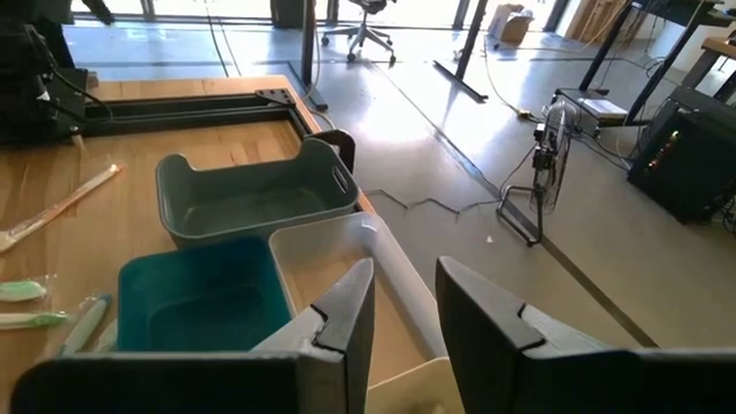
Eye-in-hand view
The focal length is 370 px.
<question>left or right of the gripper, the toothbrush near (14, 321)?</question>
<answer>Left.</answer>
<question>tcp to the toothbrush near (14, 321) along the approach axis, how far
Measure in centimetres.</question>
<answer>About 17.2 centimetres.</answer>
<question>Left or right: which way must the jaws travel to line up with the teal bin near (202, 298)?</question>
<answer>Left.</answer>
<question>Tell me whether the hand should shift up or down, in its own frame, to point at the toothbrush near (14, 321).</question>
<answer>Down.</answer>
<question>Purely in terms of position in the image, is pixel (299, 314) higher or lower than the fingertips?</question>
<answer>Lower.</answer>
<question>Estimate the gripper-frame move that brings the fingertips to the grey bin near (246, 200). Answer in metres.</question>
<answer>Left by 0.180 metres, down by 0.109 metres and forward by 0.365 metres.</answer>
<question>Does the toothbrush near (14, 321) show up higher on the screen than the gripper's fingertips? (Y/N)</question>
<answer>N.</answer>
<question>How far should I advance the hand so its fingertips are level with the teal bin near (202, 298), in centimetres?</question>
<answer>About 22.8 centimetres.</answer>
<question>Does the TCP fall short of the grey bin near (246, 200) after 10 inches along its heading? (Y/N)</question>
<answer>Y.</answer>
